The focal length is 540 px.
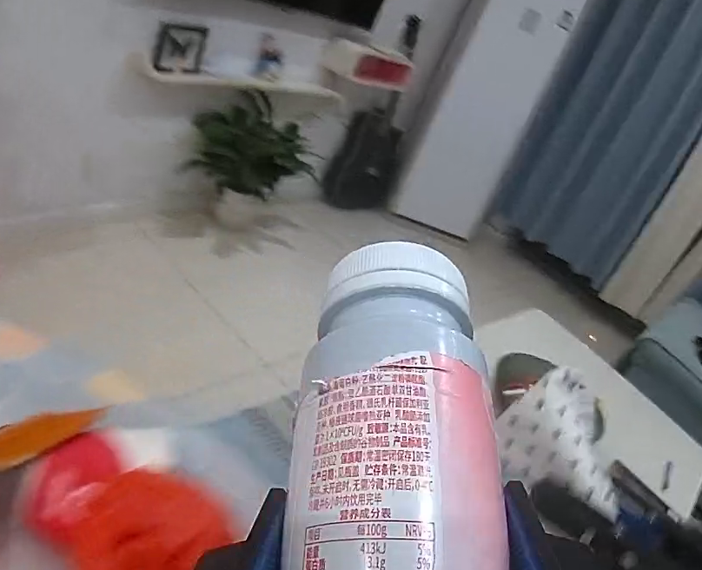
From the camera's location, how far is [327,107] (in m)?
2.335

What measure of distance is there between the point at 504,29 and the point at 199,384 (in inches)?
80.61

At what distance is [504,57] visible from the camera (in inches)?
91.56

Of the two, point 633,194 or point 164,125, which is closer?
point 164,125

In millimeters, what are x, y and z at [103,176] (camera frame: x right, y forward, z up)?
(-883, 1750, 410)

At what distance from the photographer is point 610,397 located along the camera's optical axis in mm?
1201

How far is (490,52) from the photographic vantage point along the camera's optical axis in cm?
232.1

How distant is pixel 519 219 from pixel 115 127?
7.036 feet

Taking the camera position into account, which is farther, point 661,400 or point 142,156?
point 142,156

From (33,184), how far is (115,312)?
22.54 inches

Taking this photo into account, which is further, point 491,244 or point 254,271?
point 491,244

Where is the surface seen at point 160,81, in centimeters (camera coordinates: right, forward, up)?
(-62.4, 158.4, 67.8)

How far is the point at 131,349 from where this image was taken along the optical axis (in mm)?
1379

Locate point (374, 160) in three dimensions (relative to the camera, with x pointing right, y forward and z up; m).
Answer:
(0.112, 2.644, 0.629)

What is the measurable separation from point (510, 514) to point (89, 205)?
1.967 metres

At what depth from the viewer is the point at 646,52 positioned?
2240 millimetres

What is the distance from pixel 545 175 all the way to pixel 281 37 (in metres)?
1.589

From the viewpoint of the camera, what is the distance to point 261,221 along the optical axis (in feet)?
7.403

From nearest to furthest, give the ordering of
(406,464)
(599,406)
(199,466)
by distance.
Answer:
1. (406,464)
2. (199,466)
3. (599,406)

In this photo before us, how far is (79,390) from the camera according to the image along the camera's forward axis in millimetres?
305

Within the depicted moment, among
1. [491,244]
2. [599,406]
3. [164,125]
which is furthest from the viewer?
[491,244]

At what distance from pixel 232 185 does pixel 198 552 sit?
1.873 meters

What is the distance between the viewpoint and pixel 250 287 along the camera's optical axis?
1823 mm
